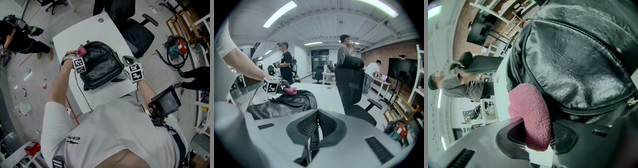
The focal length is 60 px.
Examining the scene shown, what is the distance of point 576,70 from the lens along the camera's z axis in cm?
7.4

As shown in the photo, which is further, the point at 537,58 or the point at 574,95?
the point at 537,58

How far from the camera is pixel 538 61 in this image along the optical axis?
13.1cm

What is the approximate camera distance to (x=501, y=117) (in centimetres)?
28.9

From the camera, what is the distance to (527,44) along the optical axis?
0.140m

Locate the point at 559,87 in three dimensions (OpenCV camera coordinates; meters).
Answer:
(0.047, 0.005, 0.097)

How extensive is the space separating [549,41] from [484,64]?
0.553m

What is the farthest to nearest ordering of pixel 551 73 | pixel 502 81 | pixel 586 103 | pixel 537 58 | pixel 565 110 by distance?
pixel 502 81, pixel 537 58, pixel 551 73, pixel 565 110, pixel 586 103

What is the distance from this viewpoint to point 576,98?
0.072 m

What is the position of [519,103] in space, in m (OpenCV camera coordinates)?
(-0.020, 0.028, 0.080)

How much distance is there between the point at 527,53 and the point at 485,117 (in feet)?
4.680

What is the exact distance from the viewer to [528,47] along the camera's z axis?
141 mm

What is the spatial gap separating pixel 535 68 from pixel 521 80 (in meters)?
0.051

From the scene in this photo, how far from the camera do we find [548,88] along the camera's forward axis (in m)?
0.113

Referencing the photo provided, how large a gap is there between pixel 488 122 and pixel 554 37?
1513mm

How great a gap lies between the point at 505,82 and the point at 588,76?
0.324 m

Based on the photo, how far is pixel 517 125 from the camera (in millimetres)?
65

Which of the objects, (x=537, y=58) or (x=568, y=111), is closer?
(x=568, y=111)

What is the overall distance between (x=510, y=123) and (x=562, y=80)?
0.335 feet

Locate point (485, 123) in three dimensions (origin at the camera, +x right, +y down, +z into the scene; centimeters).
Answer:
(-94.3, 75.9, 82.1)

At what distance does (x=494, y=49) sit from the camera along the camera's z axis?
7.126 feet

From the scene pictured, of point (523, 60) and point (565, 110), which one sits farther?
point (523, 60)

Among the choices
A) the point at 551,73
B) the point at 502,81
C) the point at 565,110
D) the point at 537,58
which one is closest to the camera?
the point at 565,110
